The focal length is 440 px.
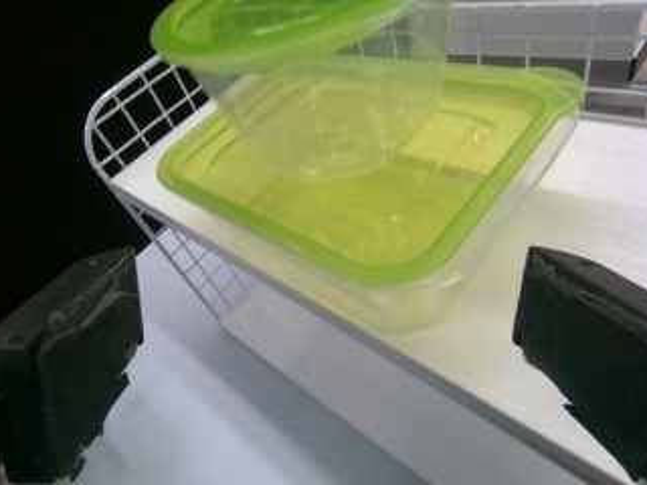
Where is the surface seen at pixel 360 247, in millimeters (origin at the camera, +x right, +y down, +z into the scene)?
(12, 2, 142)

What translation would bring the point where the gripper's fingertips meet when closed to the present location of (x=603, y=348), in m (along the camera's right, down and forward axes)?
(0.045, 0.011, -0.038)

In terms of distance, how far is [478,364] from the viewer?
0.15m

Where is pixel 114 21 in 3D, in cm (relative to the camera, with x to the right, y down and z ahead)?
(-51.4, -54.4, 103.6)

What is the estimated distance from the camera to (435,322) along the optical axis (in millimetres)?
165

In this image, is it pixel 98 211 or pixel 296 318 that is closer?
pixel 296 318

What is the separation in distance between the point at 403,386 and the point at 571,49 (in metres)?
1.61

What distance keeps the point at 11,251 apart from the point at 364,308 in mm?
1235

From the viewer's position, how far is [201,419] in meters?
0.39

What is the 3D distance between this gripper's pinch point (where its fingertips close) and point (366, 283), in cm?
1.8

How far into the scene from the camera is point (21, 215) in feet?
3.52

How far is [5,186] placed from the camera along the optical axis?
1.02 m

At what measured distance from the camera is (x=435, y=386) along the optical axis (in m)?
0.16

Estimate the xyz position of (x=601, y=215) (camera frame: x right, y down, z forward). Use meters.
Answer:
(0.107, -0.011, 0.177)

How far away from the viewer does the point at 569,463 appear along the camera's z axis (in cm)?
13.0

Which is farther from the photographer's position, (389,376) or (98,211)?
(98,211)

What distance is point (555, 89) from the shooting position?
6.24 inches

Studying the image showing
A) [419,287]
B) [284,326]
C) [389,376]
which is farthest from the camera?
[284,326]

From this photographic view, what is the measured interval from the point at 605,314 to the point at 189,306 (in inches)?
18.25

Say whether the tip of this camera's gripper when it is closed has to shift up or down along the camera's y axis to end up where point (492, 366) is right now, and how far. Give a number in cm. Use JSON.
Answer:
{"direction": "down", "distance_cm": 3.4}

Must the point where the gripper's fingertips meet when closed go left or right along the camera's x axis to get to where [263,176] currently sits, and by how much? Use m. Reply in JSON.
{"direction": "left", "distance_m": 0.027}

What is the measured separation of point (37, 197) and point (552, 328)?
1.28 metres

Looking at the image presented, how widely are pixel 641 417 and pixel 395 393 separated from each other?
0.29 m

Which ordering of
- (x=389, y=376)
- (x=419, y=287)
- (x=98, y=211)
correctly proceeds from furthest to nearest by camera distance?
(x=98, y=211)
(x=389, y=376)
(x=419, y=287)

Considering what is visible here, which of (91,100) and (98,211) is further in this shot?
(98,211)

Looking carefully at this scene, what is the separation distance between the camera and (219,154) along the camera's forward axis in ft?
0.69

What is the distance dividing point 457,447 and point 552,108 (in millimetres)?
242
